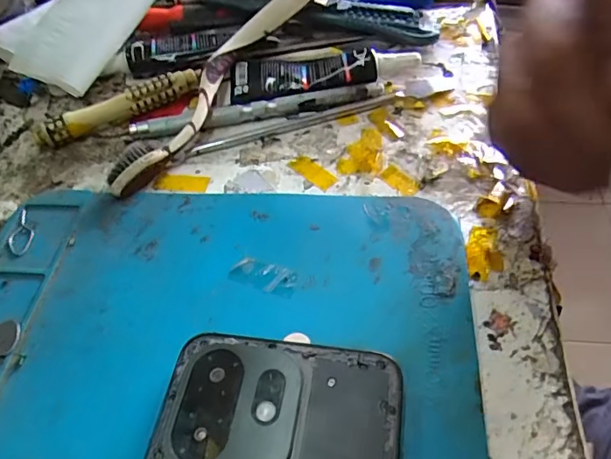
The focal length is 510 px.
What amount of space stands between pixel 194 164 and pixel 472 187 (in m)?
0.130

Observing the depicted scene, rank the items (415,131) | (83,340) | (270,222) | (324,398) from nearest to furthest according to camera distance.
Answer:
1. (324,398)
2. (83,340)
3. (270,222)
4. (415,131)

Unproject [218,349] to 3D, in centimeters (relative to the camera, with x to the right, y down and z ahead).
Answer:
(-2.9, 4.0, 17.1)

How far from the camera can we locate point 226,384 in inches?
6.42

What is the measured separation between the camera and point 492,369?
170 mm

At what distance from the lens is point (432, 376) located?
169 millimetres

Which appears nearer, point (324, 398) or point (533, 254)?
point (324, 398)

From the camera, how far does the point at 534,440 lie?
0.155 meters

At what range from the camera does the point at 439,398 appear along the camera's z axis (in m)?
0.164

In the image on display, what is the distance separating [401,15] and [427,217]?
151 mm

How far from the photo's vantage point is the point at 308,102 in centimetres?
25.8

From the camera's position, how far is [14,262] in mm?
214

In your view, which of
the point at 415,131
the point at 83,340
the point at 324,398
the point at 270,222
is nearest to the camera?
the point at 324,398

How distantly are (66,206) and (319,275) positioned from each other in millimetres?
124

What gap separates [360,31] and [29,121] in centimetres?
19.4

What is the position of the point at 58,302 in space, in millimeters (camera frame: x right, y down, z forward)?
(-97, 29, 199)

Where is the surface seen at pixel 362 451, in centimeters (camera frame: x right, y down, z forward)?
(1.7, 6.5, 14.8)

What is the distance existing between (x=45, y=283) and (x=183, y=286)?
2.25 inches

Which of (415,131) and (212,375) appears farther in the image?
(415,131)

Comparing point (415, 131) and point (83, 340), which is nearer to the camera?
point (83, 340)

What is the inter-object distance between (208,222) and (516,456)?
0.473 ft

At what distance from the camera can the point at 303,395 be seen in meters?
0.159

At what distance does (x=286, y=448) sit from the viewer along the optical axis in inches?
5.88
